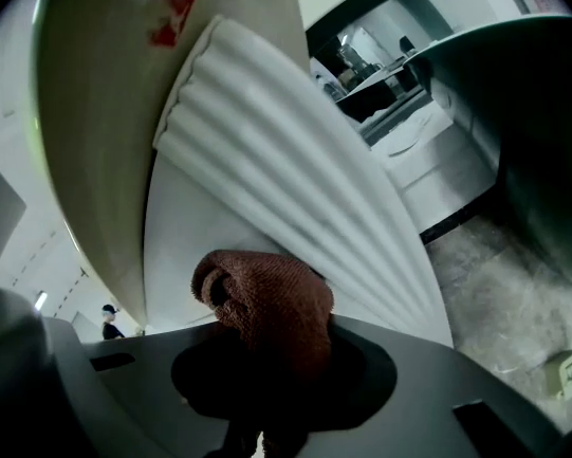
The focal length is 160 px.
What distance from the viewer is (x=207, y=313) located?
17.3 cm

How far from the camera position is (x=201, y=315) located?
0.613 feet

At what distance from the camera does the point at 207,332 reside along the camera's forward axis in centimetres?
6.5

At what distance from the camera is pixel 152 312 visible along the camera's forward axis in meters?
0.275

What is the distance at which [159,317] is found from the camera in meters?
0.298
